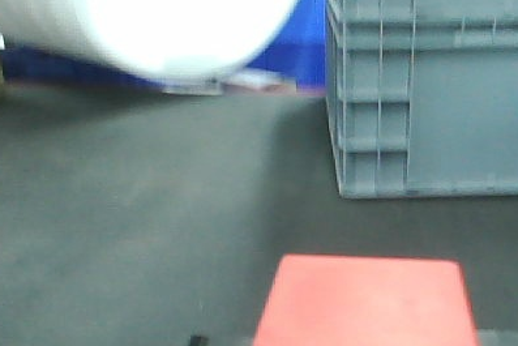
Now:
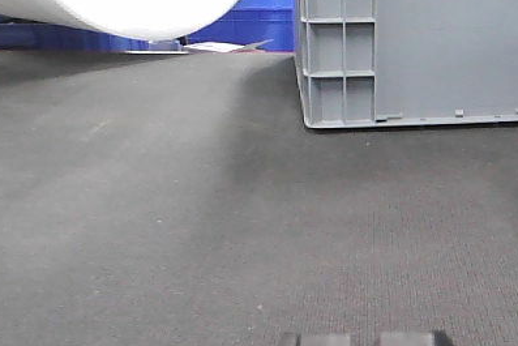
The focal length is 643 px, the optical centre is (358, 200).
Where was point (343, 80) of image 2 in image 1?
[378, 155]
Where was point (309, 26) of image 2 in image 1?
[346, 105]
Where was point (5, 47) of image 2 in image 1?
[44, 81]
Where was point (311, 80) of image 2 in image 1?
[346, 153]
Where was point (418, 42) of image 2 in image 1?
[452, 116]
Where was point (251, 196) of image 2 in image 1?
hidden
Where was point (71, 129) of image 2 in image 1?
[113, 189]
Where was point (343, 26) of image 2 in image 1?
[379, 106]
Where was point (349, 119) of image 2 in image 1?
[381, 190]
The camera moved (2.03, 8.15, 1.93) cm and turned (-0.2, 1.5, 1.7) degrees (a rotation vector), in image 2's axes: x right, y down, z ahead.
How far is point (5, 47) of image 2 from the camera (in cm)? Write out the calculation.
Match in image 1: (44, 81)
Lens distortion: small
With the camera's turn undone = (44, 81) rotated by (0.2, -1.5, -1.7) degrees = (19, 87)
Disparity in y = 87 − 47 = 40 px
Pixels from centre = 87 − 200 = -113 px
Depth = (focal length × move down − pixels from centre × move ahead) ÷ disparity = (643 × 8.15 − (-113) × 1.93) ÷ 40 = (5240.45 − (-218.09)) ÷ 40 = 5458.54 ÷ 40 = 136.5 cm
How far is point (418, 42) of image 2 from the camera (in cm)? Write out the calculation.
Match in image 1: (452, 116)
Lens distortion: small
With the camera's turn undone = (452, 116) rotated by (0.2, -1.5, -1.7) degrees = (432, 112)
Disparity in y = 112 − 42 = 70 px
Pixels from centre = 112 − 200 = -88 px
Depth = (focal length × move down − pixels from centre × move ahead) ÷ disparity = (643 × 8.15 − (-88) × 1.93) ÷ 70 = (5240.45 − (-169.84)) ÷ 70 = 5410.29 ÷ 70 = 77.3 cm
